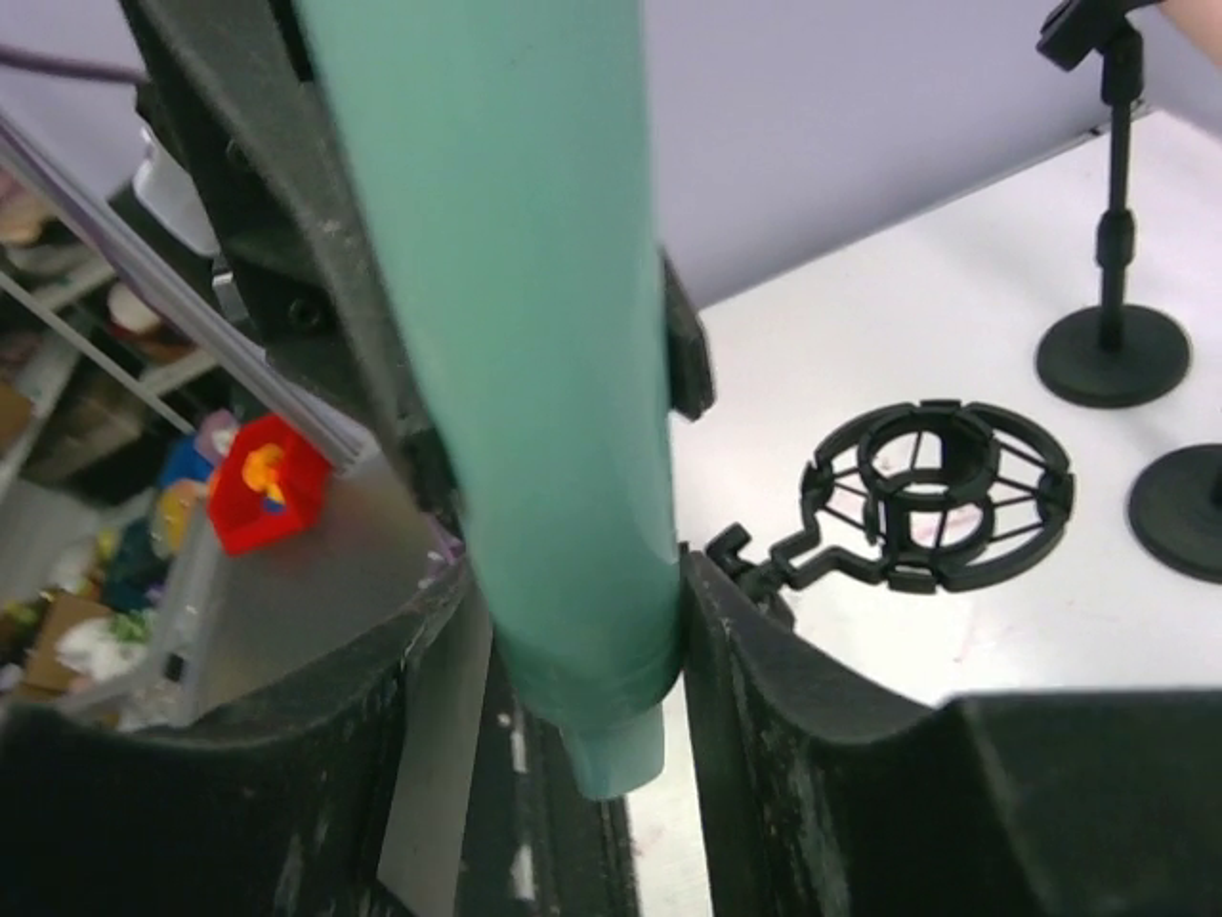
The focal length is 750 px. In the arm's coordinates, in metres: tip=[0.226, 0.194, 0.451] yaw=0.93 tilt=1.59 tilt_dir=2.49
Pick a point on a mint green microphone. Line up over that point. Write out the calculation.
Mint green microphone: at (489, 115)
Spot straight below the gripper: (585, 561)
Offset right in the picture: about 0.032 m, ignoring height (the point only appears left of the landing spot because of the viewpoint)
Offset up in the picture: about -0.013 m, ignoring height (the point only appears above the landing spot because of the viewpoint)
Picture right, in the arm's axes = (cos(yaw), sin(yaw)) = (cos(0.93), sin(0.93)) = (0.598, 0.802)
Picture up, in the arm's axes = (-sin(yaw), cos(yaw)) = (-0.802, 0.598)
Move = offset right * picture right + offset up * picture up = 0.032 * (0.598, 0.802) + (-0.013) * (-0.802, 0.598) = (0.030, 0.018) m
Target = tip + move = (0.226, 0.194) + (0.030, 0.018) = (0.256, 0.212) m
Length of the move = sqrt(0.030^2 + 0.018^2) = 0.035 m
Lined up to begin with (within 0.02 m)? 0.035 >= 0.02, so no
